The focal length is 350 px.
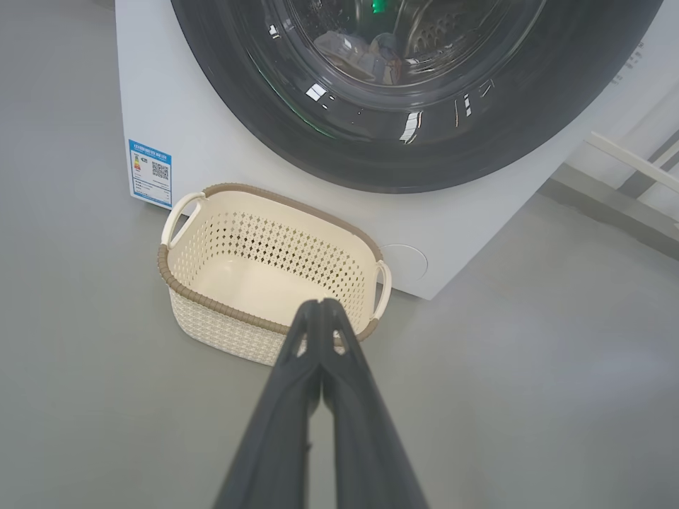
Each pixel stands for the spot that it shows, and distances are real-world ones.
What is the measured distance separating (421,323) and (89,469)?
50.2 centimetres

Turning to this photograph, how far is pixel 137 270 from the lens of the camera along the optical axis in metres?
0.496

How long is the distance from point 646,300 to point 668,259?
1.576 ft

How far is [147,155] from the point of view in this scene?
1.607ft

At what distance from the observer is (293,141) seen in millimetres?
412

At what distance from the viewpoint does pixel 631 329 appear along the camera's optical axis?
34.82 inches

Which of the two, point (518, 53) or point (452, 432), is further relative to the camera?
point (452, 432)

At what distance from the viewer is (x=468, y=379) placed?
1.908 ft

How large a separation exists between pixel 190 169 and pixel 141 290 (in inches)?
7.36

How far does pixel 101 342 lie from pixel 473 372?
0.558 m

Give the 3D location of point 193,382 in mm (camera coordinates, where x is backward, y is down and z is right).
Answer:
(-425, 158, -180)

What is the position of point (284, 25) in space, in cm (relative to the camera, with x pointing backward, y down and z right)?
(-37.6, -25.7, -6.1)

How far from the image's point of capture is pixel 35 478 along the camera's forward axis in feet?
1.024

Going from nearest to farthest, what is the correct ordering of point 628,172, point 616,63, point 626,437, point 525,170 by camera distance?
1. point 616,63
2. point 525,170
3. point 626,437
4. point 628,172

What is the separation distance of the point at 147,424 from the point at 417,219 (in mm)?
432

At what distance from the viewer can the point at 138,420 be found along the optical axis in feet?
1.235

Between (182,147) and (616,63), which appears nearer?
(616,63)

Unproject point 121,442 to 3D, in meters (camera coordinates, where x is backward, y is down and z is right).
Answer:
(-0.358, 0.199, -0.231)

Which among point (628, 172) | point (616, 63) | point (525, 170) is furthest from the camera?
point (628, 172)

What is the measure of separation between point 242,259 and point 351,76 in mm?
324

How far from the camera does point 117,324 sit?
0.436 meters

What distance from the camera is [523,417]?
1.866ft
